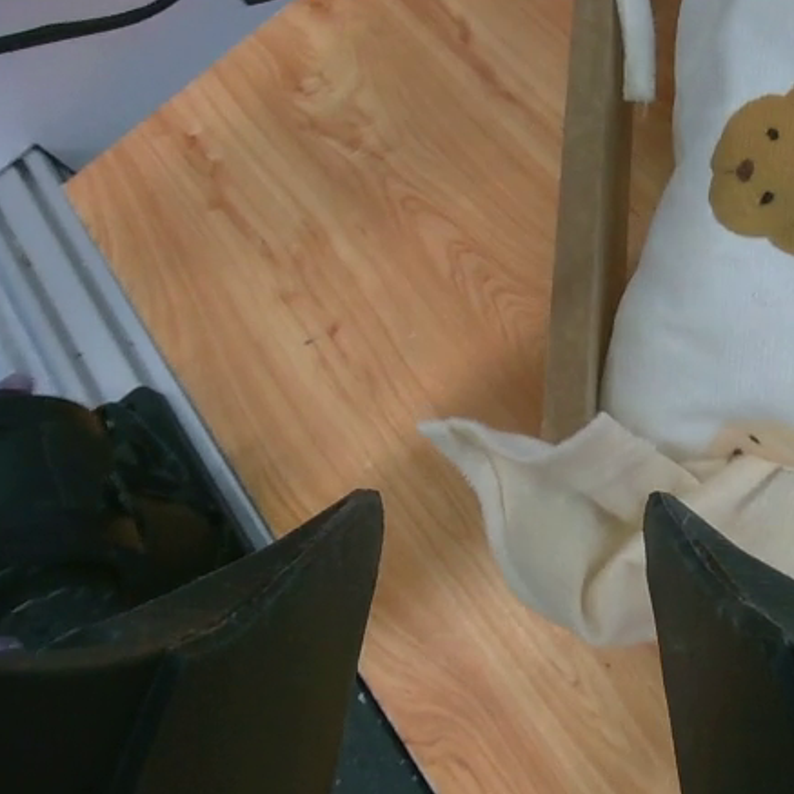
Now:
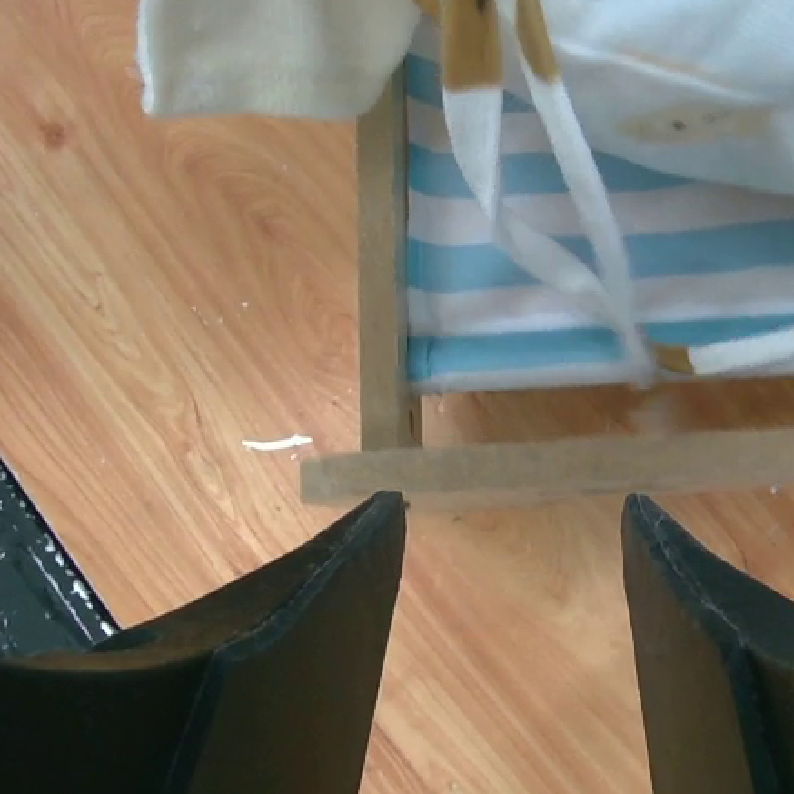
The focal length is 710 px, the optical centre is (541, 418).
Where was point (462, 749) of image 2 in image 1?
out of view
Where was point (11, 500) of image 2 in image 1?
out of view
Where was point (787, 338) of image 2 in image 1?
out of view
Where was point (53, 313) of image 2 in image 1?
[525, 687]
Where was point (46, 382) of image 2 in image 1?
[523, 773]
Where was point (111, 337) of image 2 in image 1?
[594, 720]
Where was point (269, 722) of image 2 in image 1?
on the gripper
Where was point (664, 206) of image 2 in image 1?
out of view
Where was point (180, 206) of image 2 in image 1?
hidden
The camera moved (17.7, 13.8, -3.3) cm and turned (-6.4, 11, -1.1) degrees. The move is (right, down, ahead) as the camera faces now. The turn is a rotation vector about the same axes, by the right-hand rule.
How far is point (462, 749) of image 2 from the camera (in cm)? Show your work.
Match in image 1: out of view, so can't triangulate
Estimated depth ≈ 32.3 cm
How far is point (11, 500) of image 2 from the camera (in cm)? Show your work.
Match in image 1: out of view, so can't triangulate
Estimated depth ≈ 34.0 cm
